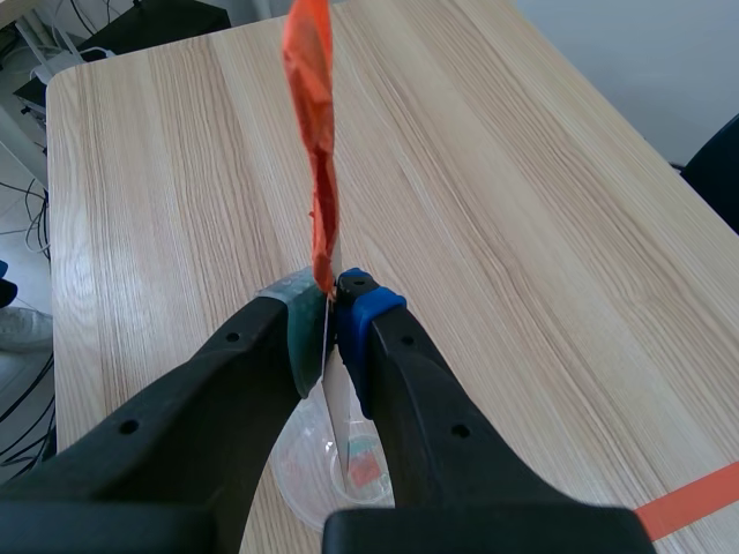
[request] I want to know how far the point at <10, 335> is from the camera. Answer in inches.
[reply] 42.3 in or so.
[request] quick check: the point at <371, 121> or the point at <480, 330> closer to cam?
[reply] Going with the point at <480, 330>.
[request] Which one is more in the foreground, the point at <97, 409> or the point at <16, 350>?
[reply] That would be the point at <97, 409>.
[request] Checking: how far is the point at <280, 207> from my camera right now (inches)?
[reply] The camera is 17.5 in from the point at <280, 207>.
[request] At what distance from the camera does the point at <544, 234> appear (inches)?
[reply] Somewhere near 16.5 in.
